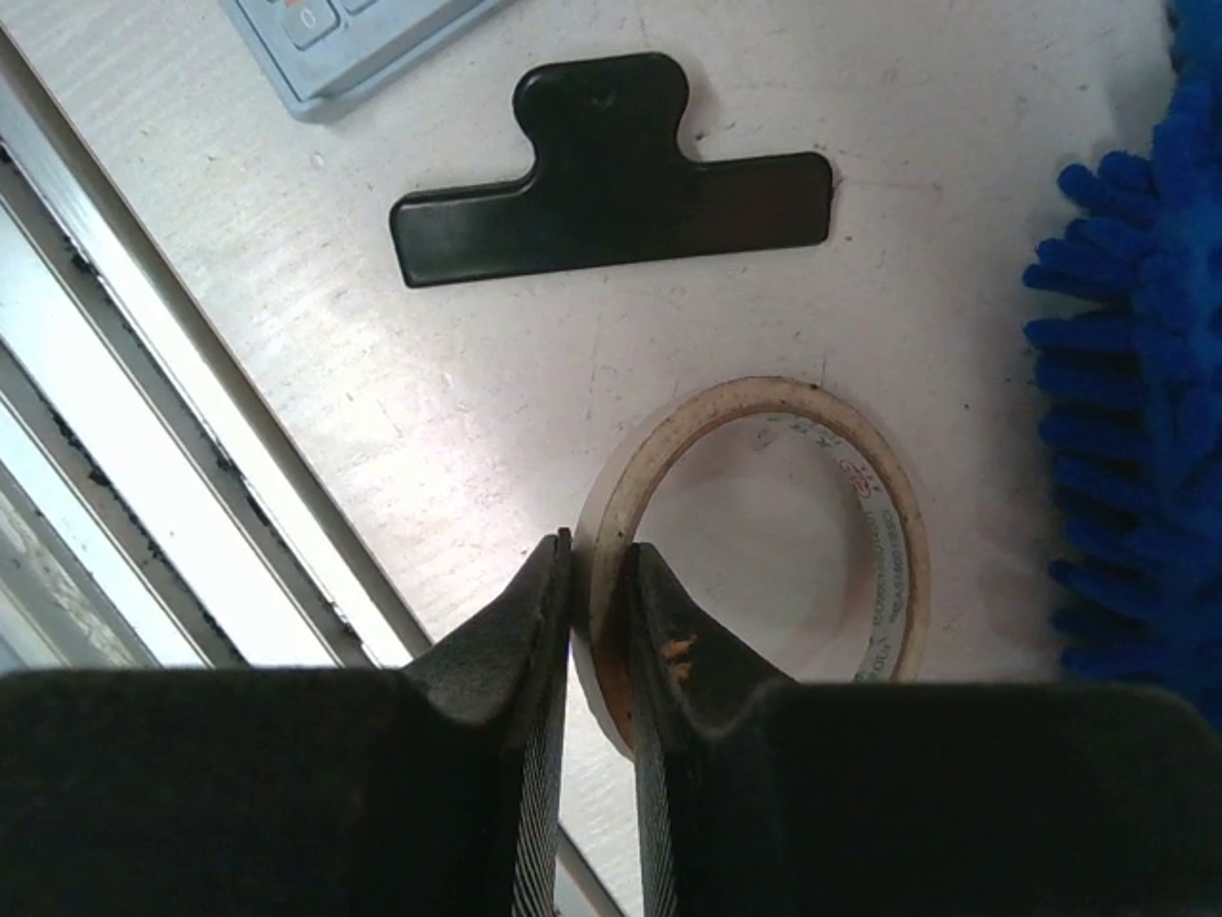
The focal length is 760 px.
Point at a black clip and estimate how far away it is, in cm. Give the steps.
Position in the image: (613, 195)
Edges: (596, 60), (618, 262)
Apparent span = √((618 − 596)² + (262 − 60)²) = 203 px
Actual span ≈ 4.2 cm
Distance from the camera = focal length × actual span / apparent span = 760 × 4.2 / 203 = 15.7 cm
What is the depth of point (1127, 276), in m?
0.158
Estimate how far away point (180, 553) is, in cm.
19.4
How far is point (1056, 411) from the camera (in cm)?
18.3
